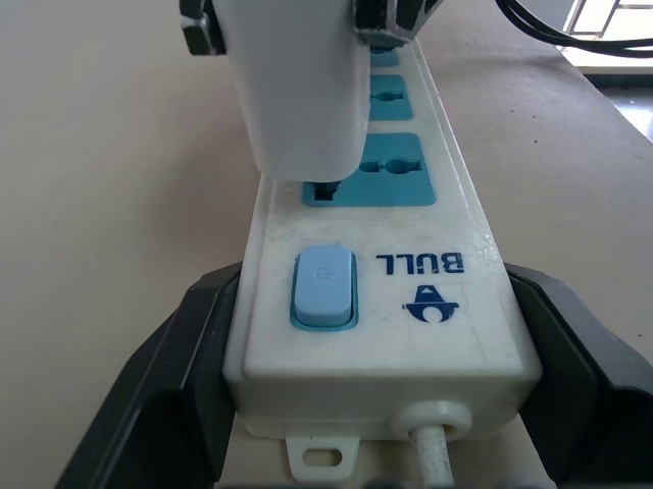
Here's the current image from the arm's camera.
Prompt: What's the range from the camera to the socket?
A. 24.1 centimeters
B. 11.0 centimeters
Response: B.

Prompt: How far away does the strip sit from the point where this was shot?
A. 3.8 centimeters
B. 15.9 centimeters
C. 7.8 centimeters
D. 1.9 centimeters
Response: C.

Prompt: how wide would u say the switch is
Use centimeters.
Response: 1.2 centimeters.

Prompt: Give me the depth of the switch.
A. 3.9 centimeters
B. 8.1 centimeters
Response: B.

